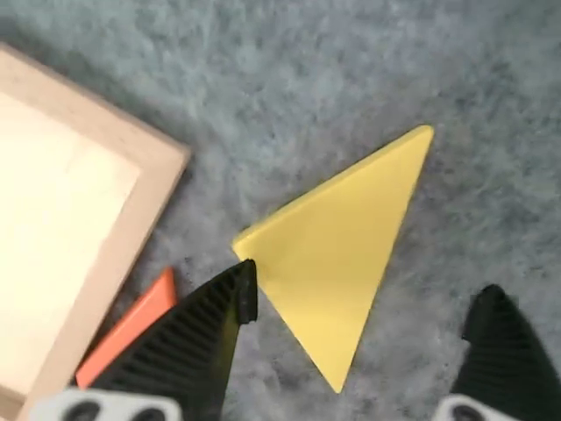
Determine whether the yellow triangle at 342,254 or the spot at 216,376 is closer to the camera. the spot at 216,376
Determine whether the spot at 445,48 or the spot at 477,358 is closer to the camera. the spot at 477,358
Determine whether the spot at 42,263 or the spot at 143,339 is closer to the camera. the spot at 143,339
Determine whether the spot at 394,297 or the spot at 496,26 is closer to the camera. the spot at 496,26
